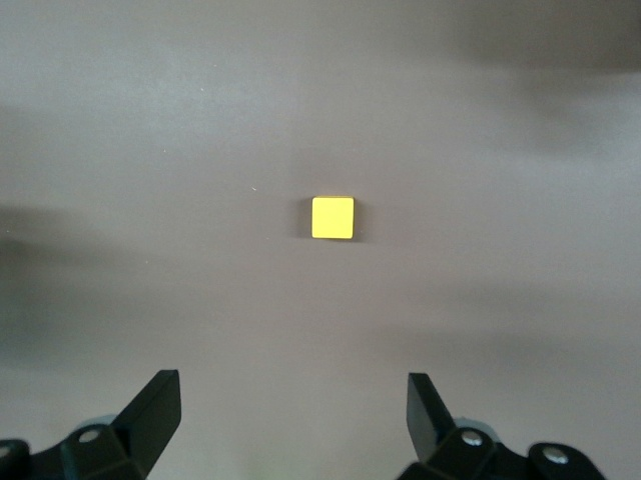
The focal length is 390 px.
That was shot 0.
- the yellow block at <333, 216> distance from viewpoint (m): 0.471
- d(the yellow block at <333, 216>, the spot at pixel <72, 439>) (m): 0.382
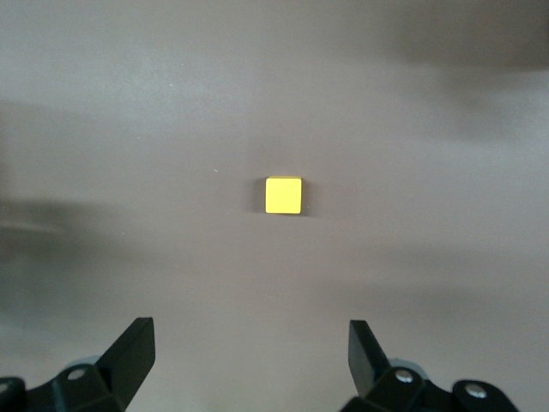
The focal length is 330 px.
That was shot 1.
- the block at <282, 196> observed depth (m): 0.468
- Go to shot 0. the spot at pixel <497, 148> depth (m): 0.492
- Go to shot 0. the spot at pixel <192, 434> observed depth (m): 0.595
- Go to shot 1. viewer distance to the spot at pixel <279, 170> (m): 0.512
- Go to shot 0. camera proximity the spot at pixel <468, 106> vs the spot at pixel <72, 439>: spot at pixel <72, 439>
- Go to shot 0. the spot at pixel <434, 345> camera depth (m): 0.542
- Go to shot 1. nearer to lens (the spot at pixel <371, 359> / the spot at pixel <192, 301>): spot at pixel <371, 359>
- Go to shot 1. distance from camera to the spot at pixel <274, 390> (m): 0.574
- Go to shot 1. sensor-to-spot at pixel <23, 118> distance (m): 0.527
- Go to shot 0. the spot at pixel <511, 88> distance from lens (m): 0.479
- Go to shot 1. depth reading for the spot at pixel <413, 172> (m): 0.499
